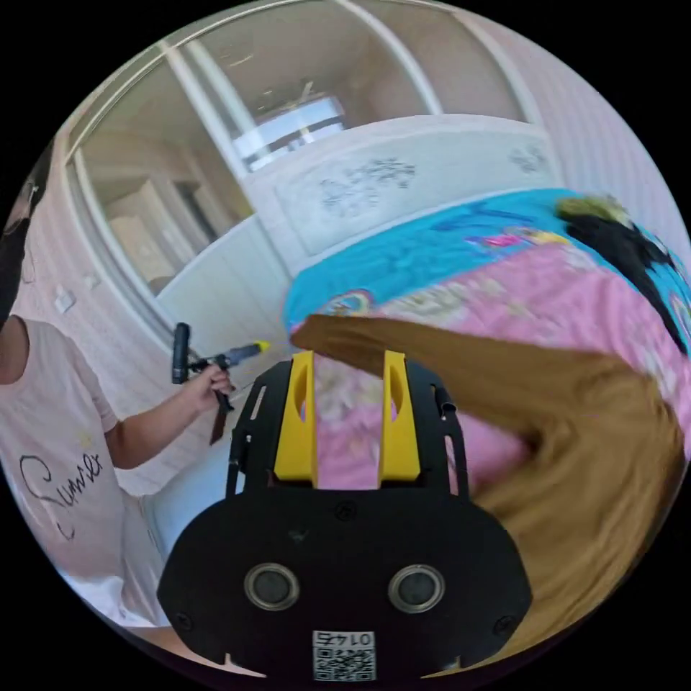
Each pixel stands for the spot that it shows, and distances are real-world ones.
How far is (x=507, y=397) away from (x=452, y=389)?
0.071m

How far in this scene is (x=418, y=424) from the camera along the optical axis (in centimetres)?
7.3

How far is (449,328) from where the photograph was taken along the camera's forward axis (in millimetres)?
304

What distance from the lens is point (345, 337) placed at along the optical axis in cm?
38.9

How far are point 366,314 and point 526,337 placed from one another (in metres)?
0.297

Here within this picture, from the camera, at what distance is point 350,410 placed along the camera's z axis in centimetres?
27.8

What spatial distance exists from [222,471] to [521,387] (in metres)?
0.468

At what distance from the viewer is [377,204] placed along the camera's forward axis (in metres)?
0.664

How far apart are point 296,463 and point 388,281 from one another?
50.0cm

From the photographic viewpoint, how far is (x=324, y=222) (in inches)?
27.05

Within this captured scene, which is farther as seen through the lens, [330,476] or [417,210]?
[417,210]

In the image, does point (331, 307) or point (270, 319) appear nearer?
point (331, 307)

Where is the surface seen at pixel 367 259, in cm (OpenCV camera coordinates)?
(7.1, -30.5, 62.5)

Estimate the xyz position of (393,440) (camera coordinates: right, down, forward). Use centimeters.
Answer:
(1.7, 3.2, 6.8)

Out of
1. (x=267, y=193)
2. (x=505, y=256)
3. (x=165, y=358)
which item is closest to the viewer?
(x=505, y=256)

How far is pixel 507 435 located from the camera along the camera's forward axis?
0.164 m

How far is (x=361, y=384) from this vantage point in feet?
0.975

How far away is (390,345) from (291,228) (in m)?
0.658

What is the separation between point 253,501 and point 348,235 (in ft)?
2.782

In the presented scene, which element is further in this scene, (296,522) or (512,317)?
(512,317)

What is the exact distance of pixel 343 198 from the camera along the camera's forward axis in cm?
64.1

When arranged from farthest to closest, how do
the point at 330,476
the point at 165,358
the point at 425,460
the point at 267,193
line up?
the point at 165,358 > the point at 267,193 > the point at 330,476 > the point at 425,460

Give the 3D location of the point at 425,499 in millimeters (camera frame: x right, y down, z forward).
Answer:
(22, 41, 45)
